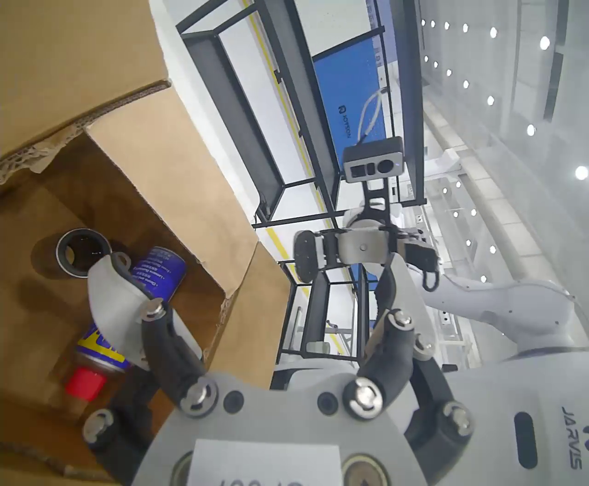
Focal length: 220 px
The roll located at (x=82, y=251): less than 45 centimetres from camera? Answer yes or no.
Yes
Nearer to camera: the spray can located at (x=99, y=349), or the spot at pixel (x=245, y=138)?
the spray can located at (x=99, y=349)
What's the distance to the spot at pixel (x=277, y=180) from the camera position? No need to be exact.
The camera is 128 centimetres from the spot at pixel (x=277, y=180).
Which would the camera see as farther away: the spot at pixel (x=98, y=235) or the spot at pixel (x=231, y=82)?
The more distant is the spot at pixel (x=231, y=82).
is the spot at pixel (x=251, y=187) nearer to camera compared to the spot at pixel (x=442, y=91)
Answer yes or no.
Yes
